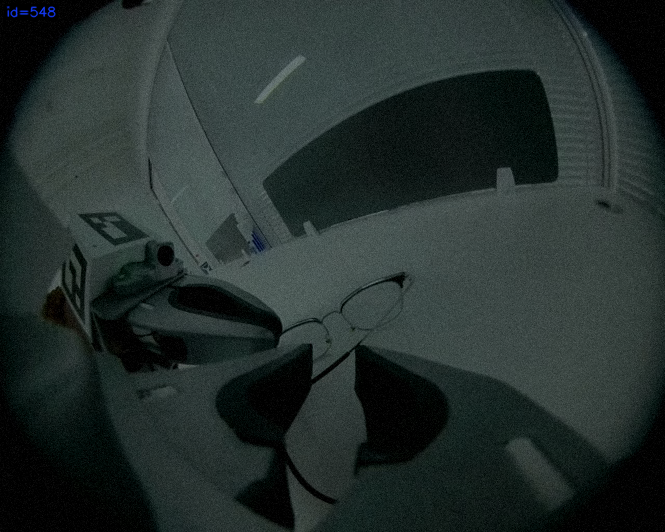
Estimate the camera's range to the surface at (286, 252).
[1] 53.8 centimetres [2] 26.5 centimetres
[1] 53.8 centimetres
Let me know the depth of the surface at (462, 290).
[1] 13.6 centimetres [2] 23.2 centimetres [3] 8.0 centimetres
[1] 13.6 centimetres
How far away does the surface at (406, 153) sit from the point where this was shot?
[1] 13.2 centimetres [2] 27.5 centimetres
[2] 27.5 centimetres
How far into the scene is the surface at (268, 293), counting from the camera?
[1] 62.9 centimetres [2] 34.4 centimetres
[2] 34.4 centimetres
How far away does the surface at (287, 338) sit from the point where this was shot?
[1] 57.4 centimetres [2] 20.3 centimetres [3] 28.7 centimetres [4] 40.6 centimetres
[2] 20.3 centimetres
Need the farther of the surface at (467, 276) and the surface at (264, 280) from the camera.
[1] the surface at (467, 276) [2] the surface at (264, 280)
[2] the surface at (264, 280)
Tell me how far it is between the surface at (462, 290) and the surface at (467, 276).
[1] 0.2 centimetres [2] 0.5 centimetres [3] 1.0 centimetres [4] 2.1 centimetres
[4] 2.1 centimetres
